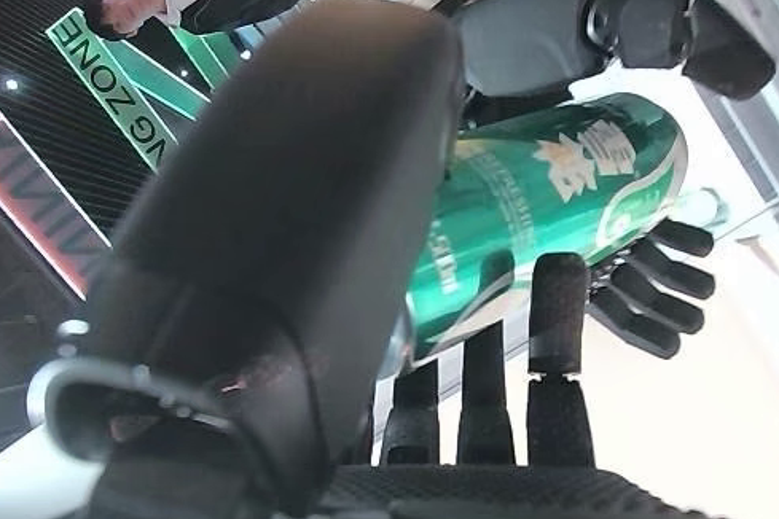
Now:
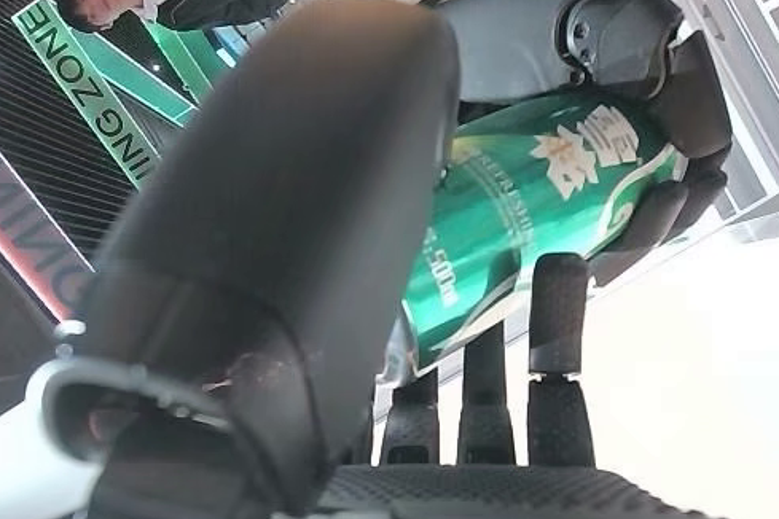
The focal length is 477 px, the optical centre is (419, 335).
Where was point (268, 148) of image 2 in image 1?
on the gripper
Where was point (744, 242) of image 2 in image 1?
out of view
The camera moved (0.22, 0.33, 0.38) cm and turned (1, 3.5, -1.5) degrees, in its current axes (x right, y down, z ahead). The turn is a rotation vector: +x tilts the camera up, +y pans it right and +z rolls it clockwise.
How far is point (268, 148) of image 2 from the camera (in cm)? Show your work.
Match in image 1: it moves with the camera, so can't triangulate
Estimated depth ≈ 5.8 cm
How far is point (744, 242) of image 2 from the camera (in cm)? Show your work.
Match in image 1: out of view, so can't triangulate
Estimated depth ≈ 27.1 cm
